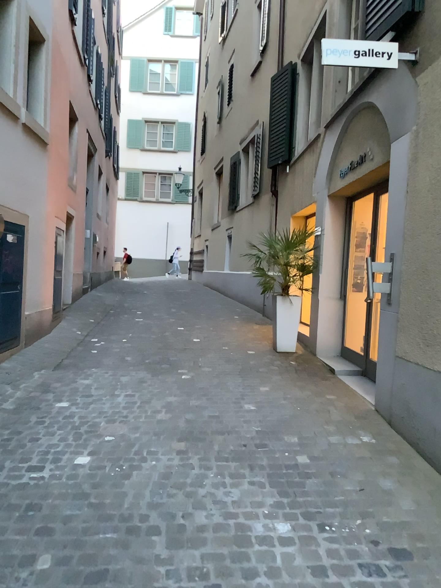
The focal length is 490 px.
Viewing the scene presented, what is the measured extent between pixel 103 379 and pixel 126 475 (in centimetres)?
187

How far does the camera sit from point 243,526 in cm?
228

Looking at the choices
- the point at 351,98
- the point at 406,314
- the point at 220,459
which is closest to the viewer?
the point at 220,459

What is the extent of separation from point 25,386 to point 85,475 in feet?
5.83

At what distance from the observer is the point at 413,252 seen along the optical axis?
3521 millimetres

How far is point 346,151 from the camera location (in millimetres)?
4926

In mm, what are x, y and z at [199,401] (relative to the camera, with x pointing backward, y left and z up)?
(-3971, 161, -929)

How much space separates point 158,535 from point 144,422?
4.36 feet

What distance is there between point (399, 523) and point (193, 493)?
1.03m

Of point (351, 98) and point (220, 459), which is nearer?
point (220, 459)

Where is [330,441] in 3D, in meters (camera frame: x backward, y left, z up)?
(-3.29, -0.75, -1.03)

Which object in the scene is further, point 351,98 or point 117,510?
point 351,98

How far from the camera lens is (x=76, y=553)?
2039mm

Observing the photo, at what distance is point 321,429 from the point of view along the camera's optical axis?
349cm

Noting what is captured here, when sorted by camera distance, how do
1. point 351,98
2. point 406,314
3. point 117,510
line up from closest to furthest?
point 117,510 → point 406,314 → point 351,98

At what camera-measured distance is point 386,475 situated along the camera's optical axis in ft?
9.30

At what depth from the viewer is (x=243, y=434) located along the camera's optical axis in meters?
3.36

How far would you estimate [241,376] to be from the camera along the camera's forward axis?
4734mm

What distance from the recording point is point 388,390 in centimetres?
372

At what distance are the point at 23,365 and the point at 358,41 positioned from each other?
4.10 meters

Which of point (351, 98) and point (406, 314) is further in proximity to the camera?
point (351, 98)

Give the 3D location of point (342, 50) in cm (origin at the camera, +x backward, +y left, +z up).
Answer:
(-359, -90, 174)

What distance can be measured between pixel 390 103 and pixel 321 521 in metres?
3.36
